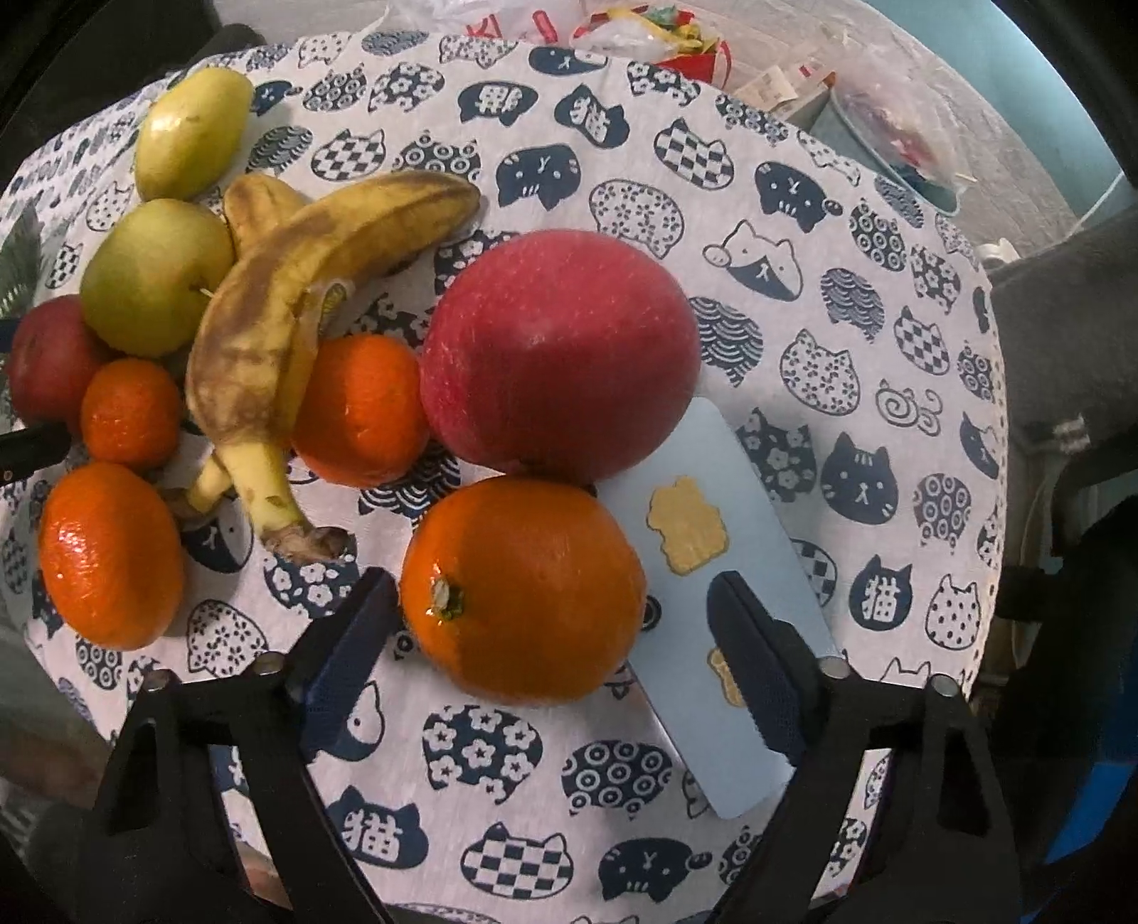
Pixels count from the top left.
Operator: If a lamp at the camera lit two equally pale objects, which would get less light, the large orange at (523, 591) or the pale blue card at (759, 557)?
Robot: the pale blue card
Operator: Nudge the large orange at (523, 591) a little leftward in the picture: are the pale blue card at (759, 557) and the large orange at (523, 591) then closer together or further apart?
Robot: further apart
